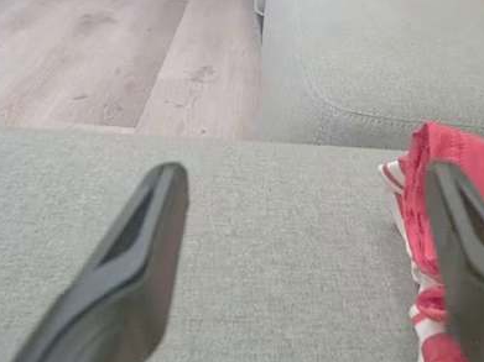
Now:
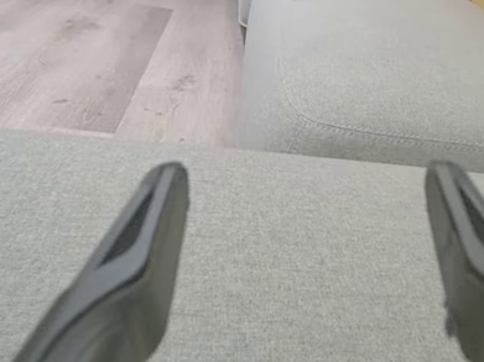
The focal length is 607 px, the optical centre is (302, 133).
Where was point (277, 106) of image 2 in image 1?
[302, 96]
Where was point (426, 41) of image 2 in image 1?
[450, 23]
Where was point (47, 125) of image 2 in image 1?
[69, 121]
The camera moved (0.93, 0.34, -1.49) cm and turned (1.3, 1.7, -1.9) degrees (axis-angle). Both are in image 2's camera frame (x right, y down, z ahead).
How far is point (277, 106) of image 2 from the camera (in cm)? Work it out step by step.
Match in image 1: (302, 96)
Lens distortion: small
With the camera's turn undone = (302, 96) rotated by (-1.3, -1.7, 1.9) degrees = (285, 110)
Parallax in x = 285 - 277 = 8 px, too small to triangulate
Estimated depth ≈ 69.7 cm
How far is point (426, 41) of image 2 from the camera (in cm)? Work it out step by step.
Match in image 1: (450, 23)
Lens distortion: small
With the camera's turn undone = (450, 23) rotated by (-1.3, -1.7, 1.9) degrees = (434, 42)
Parallax in x = 434 - 426 = 8 px, too small to triangulate
Estimated depth ≈ 91.1 cm
